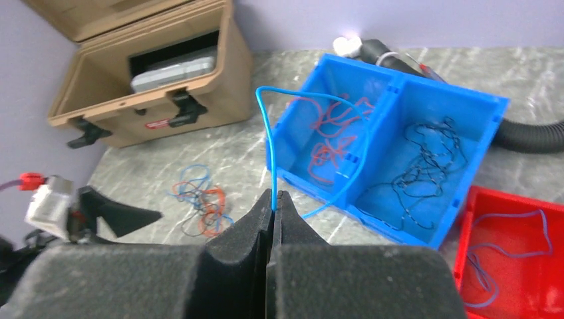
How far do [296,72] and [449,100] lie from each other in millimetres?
361

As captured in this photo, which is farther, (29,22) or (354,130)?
(29,22)

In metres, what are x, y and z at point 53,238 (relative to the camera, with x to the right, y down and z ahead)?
(-0.304, 0.104, 0.371)

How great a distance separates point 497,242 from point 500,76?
1.020ft

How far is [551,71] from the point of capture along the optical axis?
1.652ft

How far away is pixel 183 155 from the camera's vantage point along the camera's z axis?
698 millimetres

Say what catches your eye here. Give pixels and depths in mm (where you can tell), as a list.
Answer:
- black corrugated hose (532, 136): 433 mm
- red bin (465, 265)
- blue two-part bin (398, 80): 465 mm

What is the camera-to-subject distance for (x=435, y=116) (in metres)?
0.50

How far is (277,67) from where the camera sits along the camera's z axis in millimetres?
726

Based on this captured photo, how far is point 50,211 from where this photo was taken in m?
0.33

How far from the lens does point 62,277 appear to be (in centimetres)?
3.1

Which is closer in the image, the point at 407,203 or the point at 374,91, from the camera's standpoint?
the point at 407,203

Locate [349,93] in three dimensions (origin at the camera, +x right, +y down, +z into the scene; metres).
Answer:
(0.126, -0.131, 0.585)

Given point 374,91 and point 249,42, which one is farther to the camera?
point 249,42

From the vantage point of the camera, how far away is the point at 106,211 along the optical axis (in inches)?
17.55

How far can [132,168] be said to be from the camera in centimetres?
73.7

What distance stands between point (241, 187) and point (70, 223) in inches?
11.90

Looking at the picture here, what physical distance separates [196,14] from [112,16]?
9.30 inches
